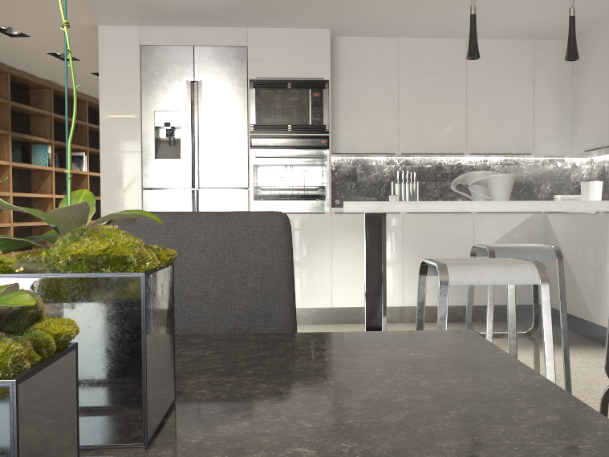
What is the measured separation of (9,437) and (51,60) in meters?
7.51

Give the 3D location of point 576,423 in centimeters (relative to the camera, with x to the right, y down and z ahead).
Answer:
(26, 18, 65)

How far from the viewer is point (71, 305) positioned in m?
0.60

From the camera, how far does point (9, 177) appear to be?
7576mm

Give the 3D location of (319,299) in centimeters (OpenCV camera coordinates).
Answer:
(13, 60, 598)

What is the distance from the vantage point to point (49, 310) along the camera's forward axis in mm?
605

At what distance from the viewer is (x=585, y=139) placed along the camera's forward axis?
595 centimetres

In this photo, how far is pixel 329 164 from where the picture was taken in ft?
19.5

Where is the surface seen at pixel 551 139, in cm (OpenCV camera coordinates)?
(222, -80, 624)

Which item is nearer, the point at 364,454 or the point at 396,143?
the point at 364,454

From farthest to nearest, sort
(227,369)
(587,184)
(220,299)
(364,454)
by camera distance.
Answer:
1. (587,184)
2. (220,299)
3. (227,369)
4. (364,454)

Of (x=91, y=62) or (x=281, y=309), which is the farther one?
(x=91, y=62)

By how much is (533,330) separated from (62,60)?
5.64 metres

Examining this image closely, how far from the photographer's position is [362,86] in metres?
6.20

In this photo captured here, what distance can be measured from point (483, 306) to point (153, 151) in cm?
309

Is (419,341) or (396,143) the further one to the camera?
(396,143)

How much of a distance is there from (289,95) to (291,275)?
4.66 metres

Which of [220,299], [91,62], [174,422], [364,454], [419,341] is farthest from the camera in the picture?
[91,62]

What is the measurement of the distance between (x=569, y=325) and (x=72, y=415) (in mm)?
5587

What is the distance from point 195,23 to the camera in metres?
5.81

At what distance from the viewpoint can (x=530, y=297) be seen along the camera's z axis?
6.01m

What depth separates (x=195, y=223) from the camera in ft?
4.79

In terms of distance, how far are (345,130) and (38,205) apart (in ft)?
13.9
